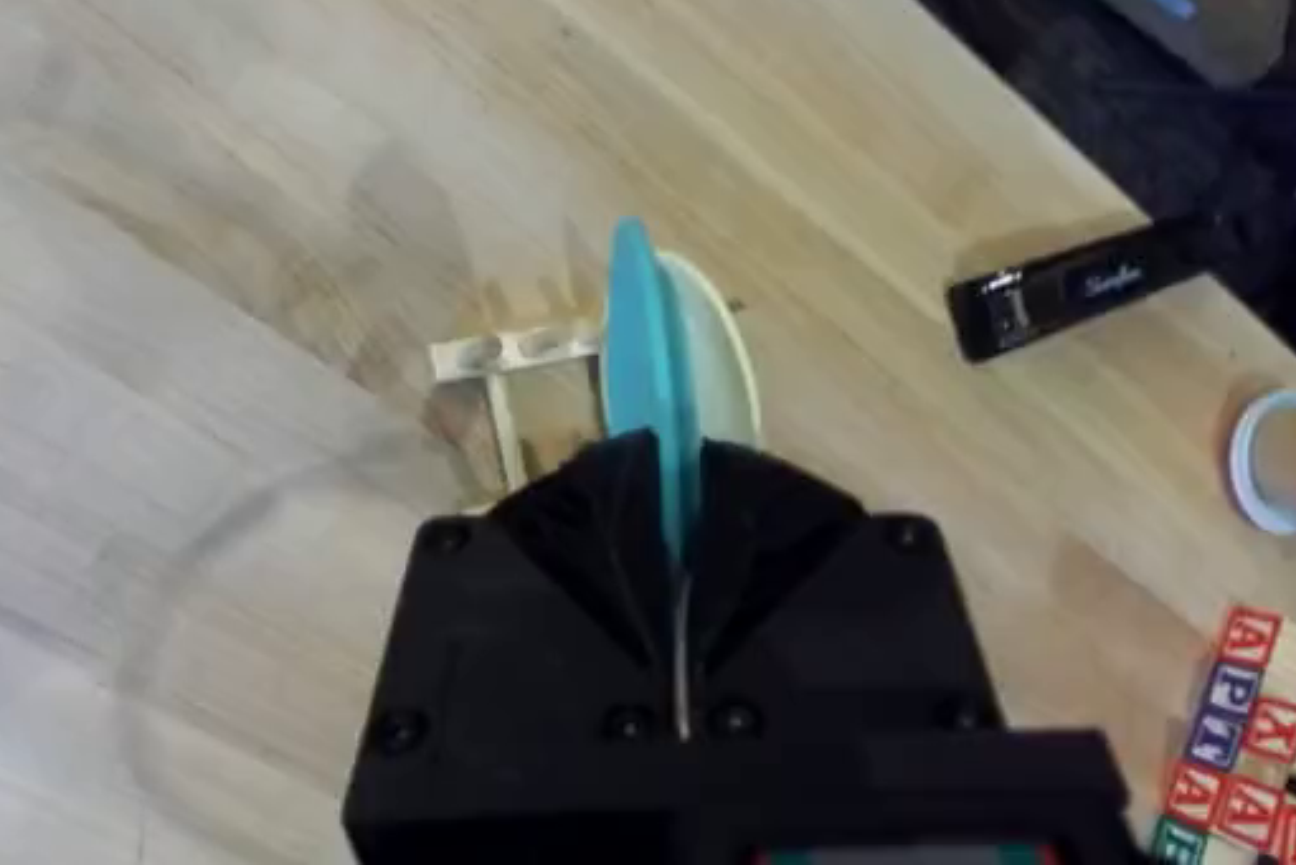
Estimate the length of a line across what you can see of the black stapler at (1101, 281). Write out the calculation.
Physical span ≈ 13.7 cm
Endpoints: (955, 326), (1200, 251)
Span in the image = √((1200 - 955)² + (326 - 251)²) = 256 px
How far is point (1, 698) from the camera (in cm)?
32.2
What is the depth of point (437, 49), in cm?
38.8
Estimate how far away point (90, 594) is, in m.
0.333
